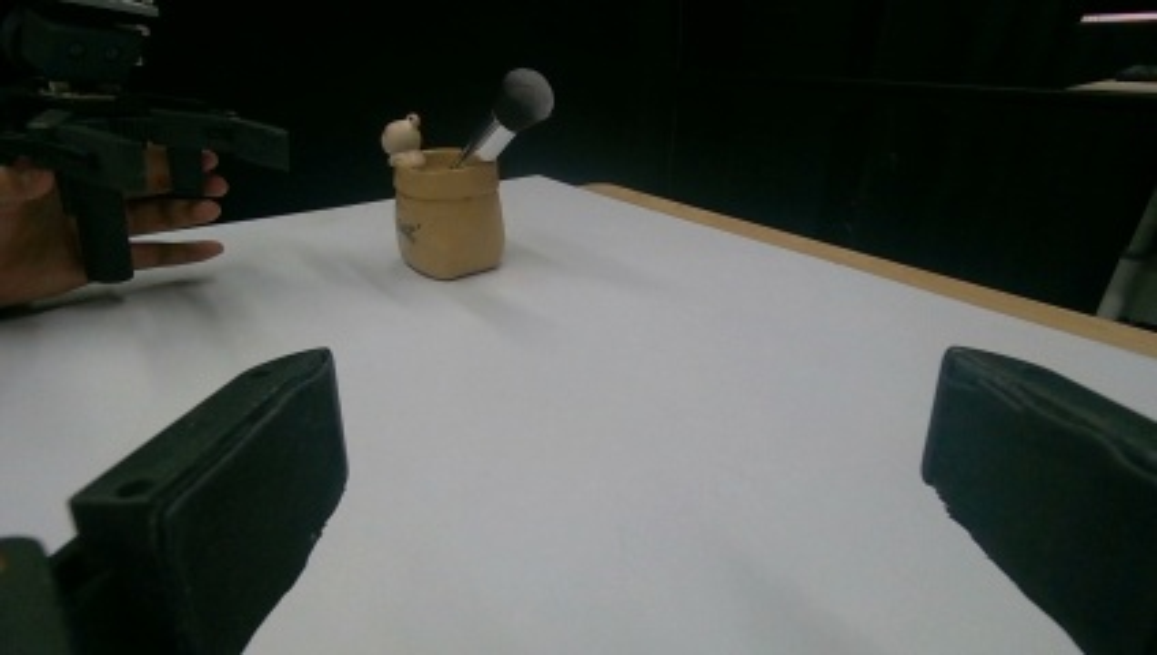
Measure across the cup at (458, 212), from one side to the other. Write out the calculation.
Real size ≈ 7.3 cm
Opposite edges: (395, 216), (499, 211)
Size in pixels = sqrt((499 - 395)^2 + (216 - 211)^2) = 104 px
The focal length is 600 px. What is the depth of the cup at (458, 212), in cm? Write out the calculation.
Depth = focal length * real size / size in pixels = 600 * 7.3 / 104 = 42.1 cm
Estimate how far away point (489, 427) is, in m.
0.262
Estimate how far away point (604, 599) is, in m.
0.182
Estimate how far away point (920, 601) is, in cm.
18.2
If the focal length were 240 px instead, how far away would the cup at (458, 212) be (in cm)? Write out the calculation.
Depth = focal length * real size / size in pixels = 240 * 7.3 / 104 = 16.8 cm
